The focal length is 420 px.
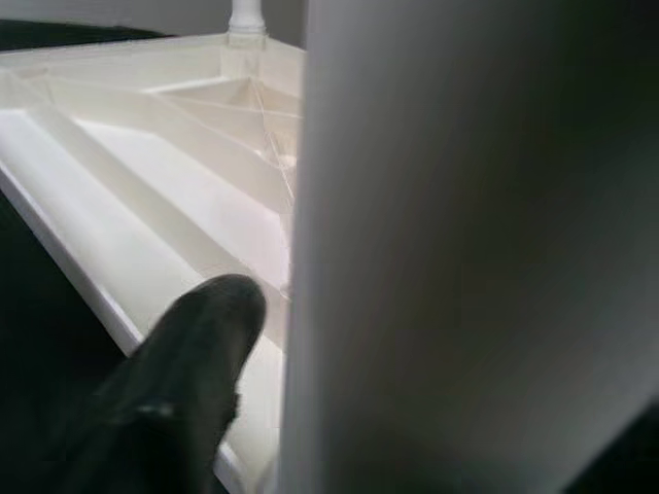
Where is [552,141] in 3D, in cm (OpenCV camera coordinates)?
(3.7, -1.7, 6.9)

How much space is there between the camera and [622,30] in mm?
61

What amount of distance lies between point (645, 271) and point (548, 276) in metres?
0.017

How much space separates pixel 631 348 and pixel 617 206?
3.0 centimetres

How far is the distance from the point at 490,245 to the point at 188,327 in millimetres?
55

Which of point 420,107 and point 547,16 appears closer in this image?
point 547,16

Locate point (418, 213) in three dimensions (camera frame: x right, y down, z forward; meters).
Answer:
(0.019, -0.006, 0.090)

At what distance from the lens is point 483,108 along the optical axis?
0.254ft

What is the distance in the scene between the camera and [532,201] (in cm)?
7.2

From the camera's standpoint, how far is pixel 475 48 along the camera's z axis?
0.079 meters

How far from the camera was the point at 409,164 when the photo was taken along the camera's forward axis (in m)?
0.095

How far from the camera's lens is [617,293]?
0.074 m

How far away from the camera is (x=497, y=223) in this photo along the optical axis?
0.249 feet

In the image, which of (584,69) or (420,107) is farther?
(420,107)

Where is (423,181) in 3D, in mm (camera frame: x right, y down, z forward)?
(20, -13, 90)

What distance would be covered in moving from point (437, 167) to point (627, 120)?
33 mm

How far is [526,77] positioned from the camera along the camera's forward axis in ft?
0.229

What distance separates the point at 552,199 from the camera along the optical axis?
71mm

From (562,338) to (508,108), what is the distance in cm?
4.3
